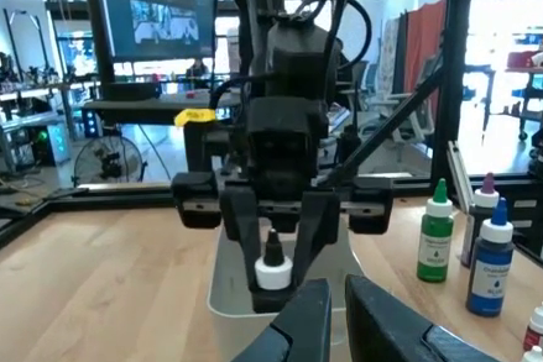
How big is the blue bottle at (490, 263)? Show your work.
Physical size ~ 12.1 cm
Opposite edges: (480, 315), (504, 198)
Size in the image = sqrt((504 - 480)**2 + (315 - 198)**2) = 119 px
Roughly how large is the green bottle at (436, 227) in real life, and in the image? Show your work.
Physical size ~ 12.0 cm
Opposite edges: (430, 280), (443, 179)
Size in the image = sqrt((443 - 430)**2 + (280 - 179)**2) = 102 px
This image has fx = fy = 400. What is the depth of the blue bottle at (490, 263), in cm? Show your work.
Distance = focal length * physical size / size in the image = 400 * 12.1 / 119 = 40.7 cm
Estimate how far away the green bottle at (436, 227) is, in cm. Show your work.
Distance = focal length * physical size / size in the image = 400 * 12.0 / 102 = 47.1 cm
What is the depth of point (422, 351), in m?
0.065
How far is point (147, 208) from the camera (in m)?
0.746
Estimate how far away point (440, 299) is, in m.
0.441
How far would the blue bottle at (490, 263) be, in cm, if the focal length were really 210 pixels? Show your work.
Distance = focal length * physical size / size in the image = 210 * 12.1 / 119 = 21.4 cm
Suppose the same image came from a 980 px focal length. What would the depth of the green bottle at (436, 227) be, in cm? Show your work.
Distance = focal length * physical size / size in the image = 980 * 12.0 / 102 = 115.3 cm
